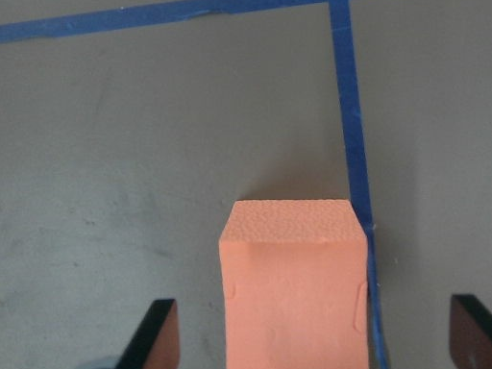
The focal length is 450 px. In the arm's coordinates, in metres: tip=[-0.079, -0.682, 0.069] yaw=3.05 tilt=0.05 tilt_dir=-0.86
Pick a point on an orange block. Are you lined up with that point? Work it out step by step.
Orange block: pixel (293, 255)
Spot straight below the gripper: (310, 296)
Error right in the image ≈ -0.007 m
Error up in the image ≈ 0.016 m
Image right, in the arm's axes = (cos(yaw), sin(yaw)) = (cos(3.05), sin(3.05)) = (-0.996, 0.091)
Image up, in the arm's axes = (-sin(yaw), cos(yaw)) = (-0.091, -0.996)
Move = error right × image right + error up × image up = -0.007 × (-0.996, 0.091) + 0.016 × (-0.091, -0.996) = (0.006, -0.017) m
Goal = tip + move = (-0.079, -0.682) + (0.006, -0.017) = (-0.073, -0.699) m
Distance to move = √(0.006² + (-0.017)²) = 0.018 m
Lined up (within 0.02 m)? 0.018 < 0.02, so yes
